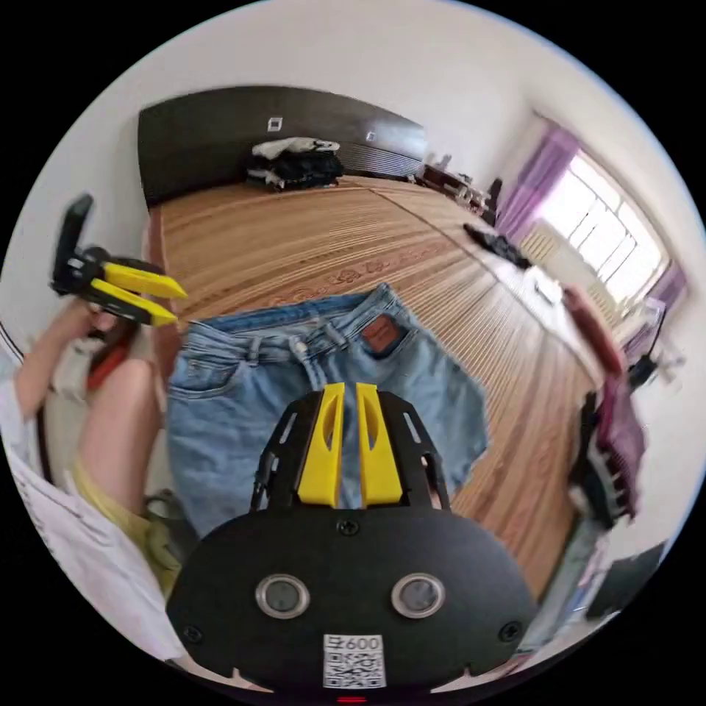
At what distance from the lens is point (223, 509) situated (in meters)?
0.218

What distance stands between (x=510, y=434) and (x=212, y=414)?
0.600 meters

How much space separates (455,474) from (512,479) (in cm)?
15.4

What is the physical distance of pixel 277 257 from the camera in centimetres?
49.7

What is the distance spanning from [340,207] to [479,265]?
657mm

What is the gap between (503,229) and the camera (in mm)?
2852

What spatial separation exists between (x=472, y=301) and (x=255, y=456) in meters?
0.712

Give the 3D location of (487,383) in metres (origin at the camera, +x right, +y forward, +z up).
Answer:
(0.328, 0.441, -0.050)

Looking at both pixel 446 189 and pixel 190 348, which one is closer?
pixel 190 348

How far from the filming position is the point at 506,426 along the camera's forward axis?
391 mm

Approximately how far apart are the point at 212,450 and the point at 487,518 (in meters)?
0.486

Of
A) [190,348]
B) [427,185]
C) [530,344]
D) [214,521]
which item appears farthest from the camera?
[427,185]

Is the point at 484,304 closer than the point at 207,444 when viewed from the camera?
No

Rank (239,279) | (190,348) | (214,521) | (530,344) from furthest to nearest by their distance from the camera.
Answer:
(530,344), (239,279), (190,348), (214,521)

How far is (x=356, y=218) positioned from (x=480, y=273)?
1.825 feet

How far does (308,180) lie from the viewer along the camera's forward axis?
77.1 cm

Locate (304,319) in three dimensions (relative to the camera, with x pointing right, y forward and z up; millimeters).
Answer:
(-96, 396, 86)

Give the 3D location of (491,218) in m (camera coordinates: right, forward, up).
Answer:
(2.670, 2.877, 2.771)

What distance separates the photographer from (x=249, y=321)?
1.184 feet

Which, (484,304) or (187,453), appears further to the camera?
(484,304)

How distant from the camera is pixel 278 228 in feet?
1.881

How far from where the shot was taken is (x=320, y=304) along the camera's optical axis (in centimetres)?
41.9

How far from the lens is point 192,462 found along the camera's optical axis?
9.21 inches
